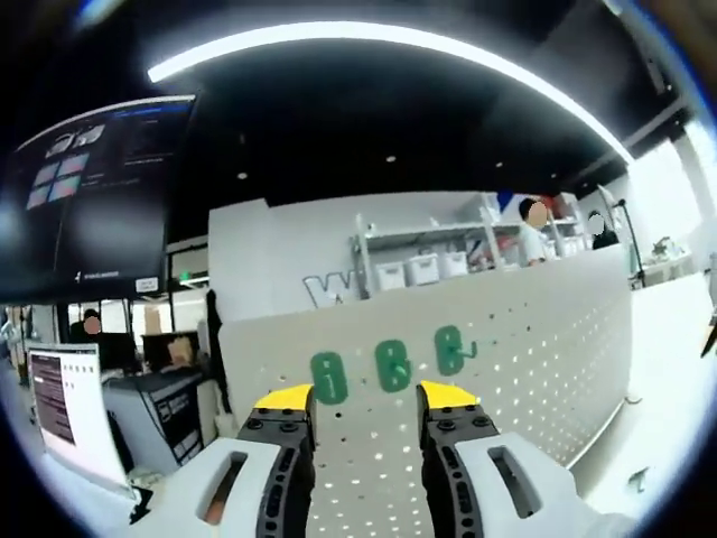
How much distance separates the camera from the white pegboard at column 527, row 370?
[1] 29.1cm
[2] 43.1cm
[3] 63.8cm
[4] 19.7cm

4

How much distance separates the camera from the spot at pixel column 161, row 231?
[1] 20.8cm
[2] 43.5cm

1

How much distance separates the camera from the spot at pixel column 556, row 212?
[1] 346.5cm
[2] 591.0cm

1

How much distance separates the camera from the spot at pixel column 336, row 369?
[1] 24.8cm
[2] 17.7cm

2

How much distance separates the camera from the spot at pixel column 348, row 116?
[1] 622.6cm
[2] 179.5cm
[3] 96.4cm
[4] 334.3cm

2

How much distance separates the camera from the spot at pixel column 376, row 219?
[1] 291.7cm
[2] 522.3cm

1

